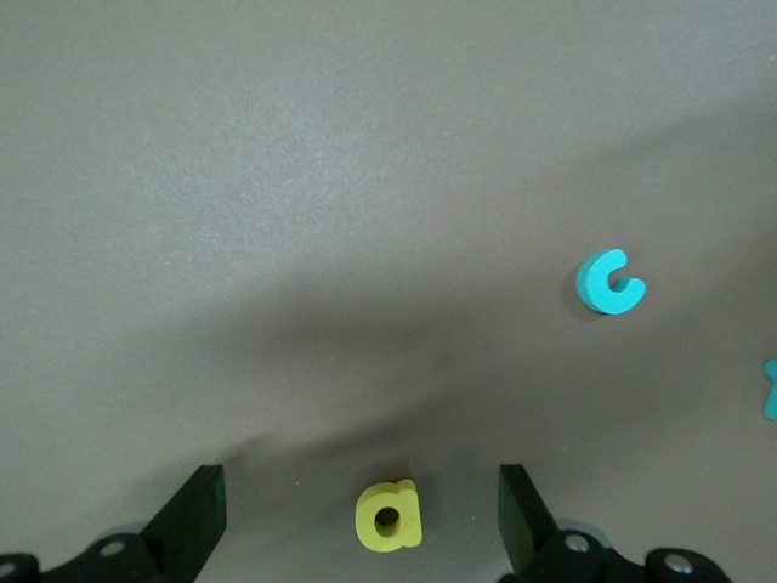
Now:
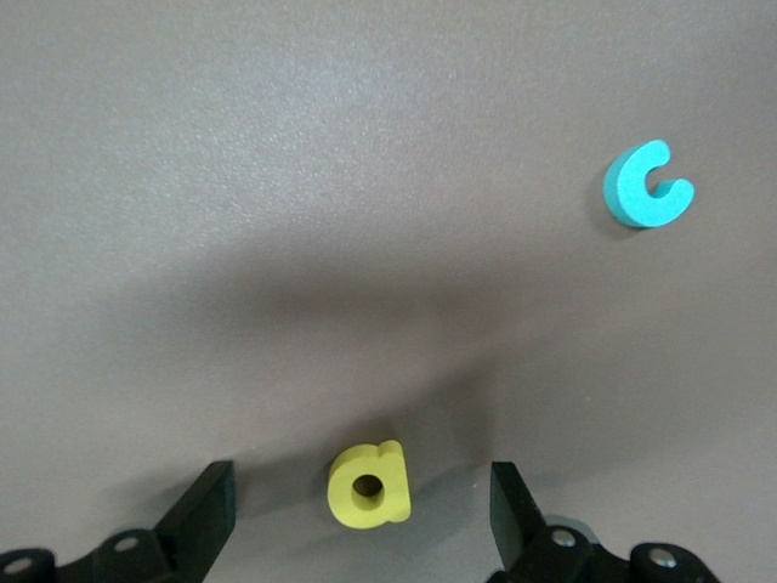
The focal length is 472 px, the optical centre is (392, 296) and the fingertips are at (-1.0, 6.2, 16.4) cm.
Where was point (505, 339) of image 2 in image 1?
[495, 383]
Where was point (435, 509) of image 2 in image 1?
[441, 537]
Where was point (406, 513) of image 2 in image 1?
[417, 539]
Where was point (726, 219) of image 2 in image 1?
[671, 308]
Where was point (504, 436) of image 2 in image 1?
[498, 460]
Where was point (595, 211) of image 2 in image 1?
[569, 300]
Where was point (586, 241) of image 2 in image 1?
[563, 322]
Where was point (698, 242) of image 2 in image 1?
[650, 325]
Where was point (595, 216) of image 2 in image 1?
[569, 304]
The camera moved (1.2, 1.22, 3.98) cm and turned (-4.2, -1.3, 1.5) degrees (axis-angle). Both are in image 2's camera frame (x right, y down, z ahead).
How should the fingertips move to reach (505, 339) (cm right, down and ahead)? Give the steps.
Match in image 1: (495, 383)
Lens distortion: small
Corrected for the turn = (495, 383) rotated by (4.2, 1.3, -1.5) degrees = (507, 345)
Parallax in y = 345 − 339 = 6 px, too small to triangulate
Estimated depth ≈ 14.7 cm
Right of the camera = (x − centre x) × depth ÷ focal length = (505 − 392) × 14.7 ÷ 472 = 3.5 cm
Down from the camera = (y − centre y) × depth ÷ focal length = (339 − 296) × 14.7 ÷ 472 = 1.3 cm
Offset = (right, down, depth) − fingertips = (3.5, 1.3, 14.7) − (-1.0, 6.2, 16.4) = (4.5, -4.9, -1.7) cm
Is that point where the fingertips would close? no
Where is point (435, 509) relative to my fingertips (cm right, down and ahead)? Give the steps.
Match in image 1: (441, 537)
Lens distortion: small
Corrected for the turn = (441, 537) rotated by (4.2, 1.3, -1.5) degrees = (456, 494)
Parallax in x = 456 − 435 = 21 px
Pixels from centre = 456 − 392 = 64 px
Depth = (focal length × move right − pixels from centre × move ahead) ÷ parallax = (472 × 1.2 − 64 × 3.98) ÷ 21 = (566.4 − 254.72) ÷ 21 = 311.68 ÷ 21 = 14.8 cm
Right of the camera = (x − centre x) × depth ÷ focal length = (435 − 392) × 14.8 ÷ 472 = 1.3 cm
Down from the camera = (y − centre y) × depth ÷ focal length = (509 − 296) × 14.8 ÷ 472 = 6.7 cm
Offset = (right, down, depth) − fingertips = (1.3, 6.7, 14.8) − (-1.0, 6.2, 16.4) = (2.3, 0.5, -1.6) cm
Is that point where the fingertips would close? maybe
